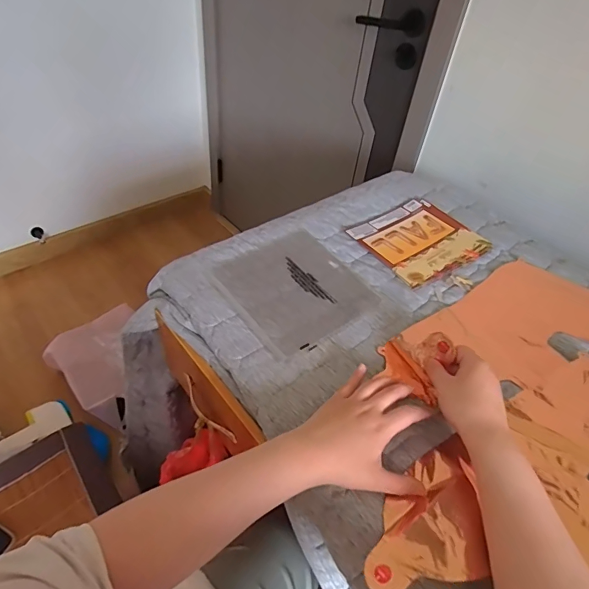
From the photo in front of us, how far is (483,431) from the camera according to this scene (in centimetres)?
41.0

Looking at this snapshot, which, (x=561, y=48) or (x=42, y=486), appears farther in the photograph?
(x=561, y=48)

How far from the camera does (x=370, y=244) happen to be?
0.720 m

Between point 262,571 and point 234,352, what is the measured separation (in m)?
0.292

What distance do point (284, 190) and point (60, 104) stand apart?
909 millimetres

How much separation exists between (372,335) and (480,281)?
0.737ft

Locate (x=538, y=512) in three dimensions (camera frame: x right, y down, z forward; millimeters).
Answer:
(207, 185, 360)

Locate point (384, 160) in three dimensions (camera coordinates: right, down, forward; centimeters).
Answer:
(24.2, -36.1, 114.3)

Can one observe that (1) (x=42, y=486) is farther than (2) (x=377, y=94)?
No

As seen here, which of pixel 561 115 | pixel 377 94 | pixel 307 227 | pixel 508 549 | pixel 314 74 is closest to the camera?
pixel 508 549

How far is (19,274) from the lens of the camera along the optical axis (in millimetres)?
1502

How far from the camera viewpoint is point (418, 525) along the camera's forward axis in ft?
1.355

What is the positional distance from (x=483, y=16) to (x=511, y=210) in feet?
1.284

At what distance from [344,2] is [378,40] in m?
0.511

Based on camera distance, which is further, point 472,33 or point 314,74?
point 314,74

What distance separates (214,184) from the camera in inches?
73.82

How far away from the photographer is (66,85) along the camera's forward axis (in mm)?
1472

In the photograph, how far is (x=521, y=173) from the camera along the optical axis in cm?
91.5

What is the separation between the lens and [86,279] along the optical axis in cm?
158.7

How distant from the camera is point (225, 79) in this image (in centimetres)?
162.5

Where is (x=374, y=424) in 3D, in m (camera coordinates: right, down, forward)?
(0.083, 0.137, 0.445)

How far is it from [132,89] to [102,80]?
136mm

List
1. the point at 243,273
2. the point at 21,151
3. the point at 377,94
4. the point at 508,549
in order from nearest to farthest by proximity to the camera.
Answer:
the point at 508,549 → the point at 243,273 → the point at 377,94 → the point at 21,151
